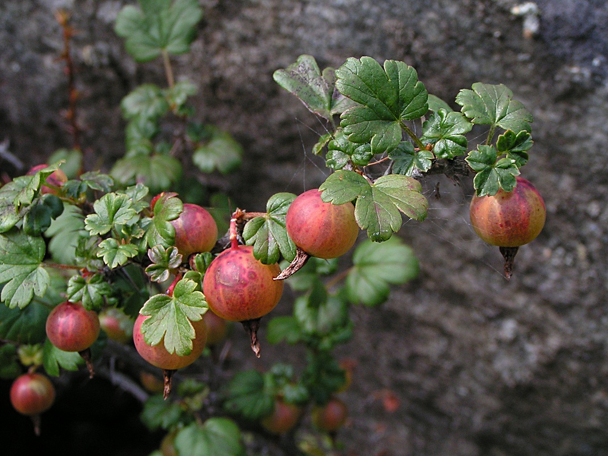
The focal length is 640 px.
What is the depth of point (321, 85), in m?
0.122
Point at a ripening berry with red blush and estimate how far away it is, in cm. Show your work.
Position in the image: (321, 225)
Endpoints: (289, 208), (354, 242)
Size in pixels = √((354 - 289)² + (242 - 208)²) = 73 px
True size ≈ 1.1 cm
Depth = focal length × true size / size in pixels = 640 × 1.1 / 73 = 9.6 cm
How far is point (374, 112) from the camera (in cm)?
10.6
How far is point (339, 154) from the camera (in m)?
0.111
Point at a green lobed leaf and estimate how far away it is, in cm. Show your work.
Position in the image: (379, 100)
Endpoints: (373, 59), (385, 151)
Size in pixels = √((385 - 373)² + (151 - 59)²) = 93 px
True size ≈ 1.5 cm
Depth = focal length × true size / size in pixels = 640 × 1.5 / 93 = 10.3 cm
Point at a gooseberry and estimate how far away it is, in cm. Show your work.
Position in the image: (508, 219)
Endpoints: (490, 243), (533, 186)
Size in pixels = √((533 - 490)² + (243 - 186)²) = 71 px
True size ≈ 1.2 cm
Depth = focal length × true size / size in pixels = 640 × 1.2 / 71 = 10.8 cm
